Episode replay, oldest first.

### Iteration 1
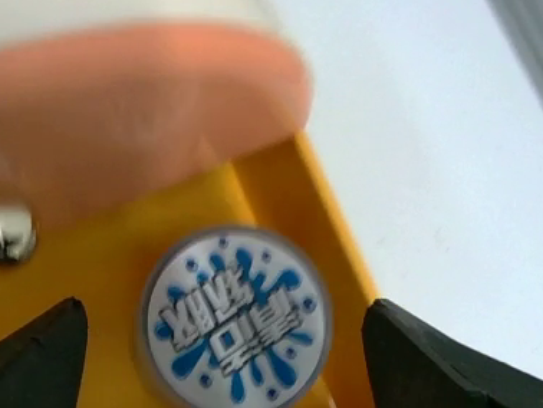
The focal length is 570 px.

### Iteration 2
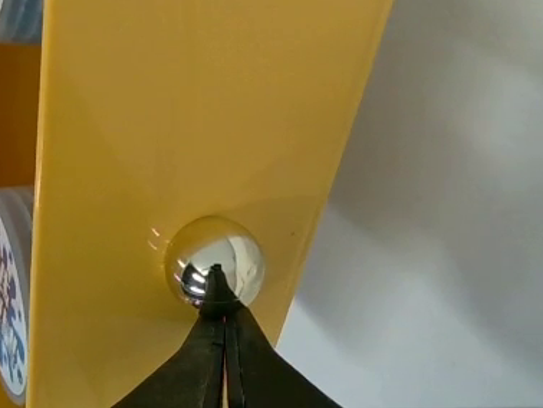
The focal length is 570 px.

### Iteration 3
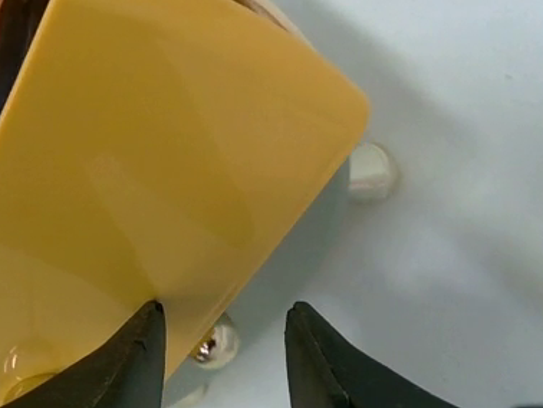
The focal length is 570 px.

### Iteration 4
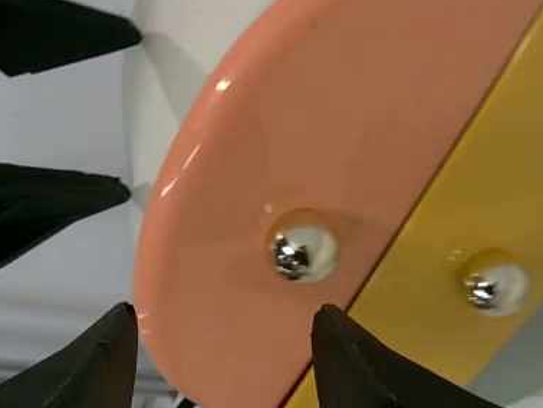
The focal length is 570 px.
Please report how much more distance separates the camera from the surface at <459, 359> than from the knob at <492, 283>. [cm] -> 3.2 centimetres
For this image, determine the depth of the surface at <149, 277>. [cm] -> 18.0 centimetres
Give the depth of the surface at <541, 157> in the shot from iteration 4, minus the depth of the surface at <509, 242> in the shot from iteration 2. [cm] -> -3.4 centimetres
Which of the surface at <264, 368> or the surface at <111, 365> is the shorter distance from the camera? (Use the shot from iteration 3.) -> the surface at <111, 365>
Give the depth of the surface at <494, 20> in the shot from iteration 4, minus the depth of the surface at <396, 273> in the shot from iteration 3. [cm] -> -7.6 centimetres
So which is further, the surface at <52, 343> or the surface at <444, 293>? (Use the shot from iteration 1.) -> the surface at <444, 293>
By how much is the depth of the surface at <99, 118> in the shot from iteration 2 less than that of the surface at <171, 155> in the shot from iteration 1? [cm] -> 4.7 centimetres
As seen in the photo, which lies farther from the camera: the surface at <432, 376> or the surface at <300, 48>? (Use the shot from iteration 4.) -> the surface at <300, 48>
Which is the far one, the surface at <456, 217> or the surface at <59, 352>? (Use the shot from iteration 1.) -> the surface at <456, 217>
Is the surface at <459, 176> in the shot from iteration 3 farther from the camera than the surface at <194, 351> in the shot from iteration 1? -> yep
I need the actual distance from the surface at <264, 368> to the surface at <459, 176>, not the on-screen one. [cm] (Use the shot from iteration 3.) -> 12.6 centimetres
